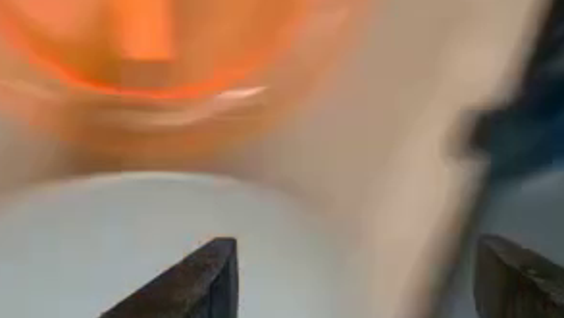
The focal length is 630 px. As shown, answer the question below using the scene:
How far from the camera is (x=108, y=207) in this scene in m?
0.22

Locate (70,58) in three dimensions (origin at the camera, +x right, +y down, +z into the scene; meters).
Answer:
(-0.067, -0.032, 0.200)

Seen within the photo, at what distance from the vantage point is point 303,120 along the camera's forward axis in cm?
24.2

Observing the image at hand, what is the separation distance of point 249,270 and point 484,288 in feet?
0.51

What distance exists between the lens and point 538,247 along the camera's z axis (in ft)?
1.07

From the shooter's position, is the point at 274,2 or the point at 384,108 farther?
the point at 384,108

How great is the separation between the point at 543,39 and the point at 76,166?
0.22 m

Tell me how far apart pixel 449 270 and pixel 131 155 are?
16.9 centimetres

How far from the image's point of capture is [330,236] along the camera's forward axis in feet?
0.87

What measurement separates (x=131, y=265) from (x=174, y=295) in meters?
0.15

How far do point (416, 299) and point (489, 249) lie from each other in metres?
0.21

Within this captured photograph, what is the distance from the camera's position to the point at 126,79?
0.21 meters

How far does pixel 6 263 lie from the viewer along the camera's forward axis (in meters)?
0.21

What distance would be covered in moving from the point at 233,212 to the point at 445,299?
13.0 centimetres

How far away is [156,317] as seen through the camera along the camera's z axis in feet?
0.24

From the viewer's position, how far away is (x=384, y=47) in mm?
254

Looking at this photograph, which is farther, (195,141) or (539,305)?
(195,141)

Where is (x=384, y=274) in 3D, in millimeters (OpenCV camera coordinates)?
(47, 53, 284)

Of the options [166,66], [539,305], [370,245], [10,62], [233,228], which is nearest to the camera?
[539,305]

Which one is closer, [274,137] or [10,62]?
[10,62]

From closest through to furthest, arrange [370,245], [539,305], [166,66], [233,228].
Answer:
[539,305] < [166,66] < [233,228] < [370,245]

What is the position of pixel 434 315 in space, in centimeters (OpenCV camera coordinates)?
(7.5, 7.7, 30.5)

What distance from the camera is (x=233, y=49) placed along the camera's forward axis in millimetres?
224
